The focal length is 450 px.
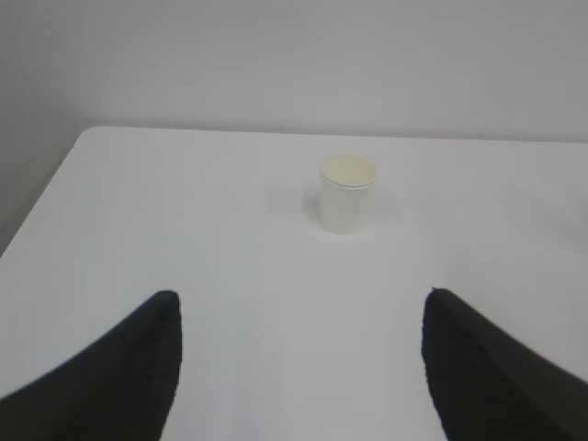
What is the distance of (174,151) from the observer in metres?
0.718

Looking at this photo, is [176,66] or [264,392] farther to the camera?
[176,66]

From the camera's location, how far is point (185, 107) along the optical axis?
76.2 cm

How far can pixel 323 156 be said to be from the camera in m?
0.736

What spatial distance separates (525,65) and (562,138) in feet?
0.615

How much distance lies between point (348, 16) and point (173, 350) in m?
0.653

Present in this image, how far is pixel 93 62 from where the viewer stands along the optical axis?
0.700 metres

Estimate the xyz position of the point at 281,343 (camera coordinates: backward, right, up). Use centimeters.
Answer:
(-44.9, -1.3, -13.7)

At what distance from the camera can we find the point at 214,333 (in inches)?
17.85

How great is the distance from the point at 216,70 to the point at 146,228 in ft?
0.959

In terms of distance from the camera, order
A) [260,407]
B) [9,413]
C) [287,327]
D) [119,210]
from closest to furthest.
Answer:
[9,413], [260,407], [287,327], [119,210]

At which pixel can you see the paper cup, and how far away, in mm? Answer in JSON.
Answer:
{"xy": [348, 194], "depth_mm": 545}

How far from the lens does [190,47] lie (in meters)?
0.692

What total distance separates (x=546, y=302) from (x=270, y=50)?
510 millimetres

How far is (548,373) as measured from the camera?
0.270 feet

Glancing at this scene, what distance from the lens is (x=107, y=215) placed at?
0.585 m

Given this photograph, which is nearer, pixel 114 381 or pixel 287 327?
pixel 114 381

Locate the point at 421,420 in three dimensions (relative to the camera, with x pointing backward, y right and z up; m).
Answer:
(-0.396, 0.110, -0.186)
